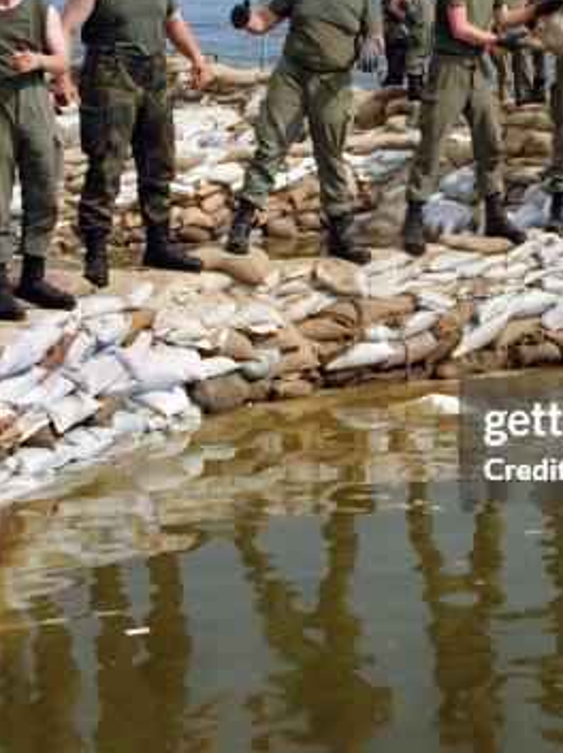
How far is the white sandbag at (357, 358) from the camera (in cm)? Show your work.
Edge pixels: (324, 366), (398, 350)
Real span ≈ 40.6 cm
Span in the image = √((398 − 324)² + (366 − 350)²) = 76 px
Focal length ≈ 1550 px
Depth = focal length × real span / span in the image = 1550 × 40.6 / 76 = 828.0 cm
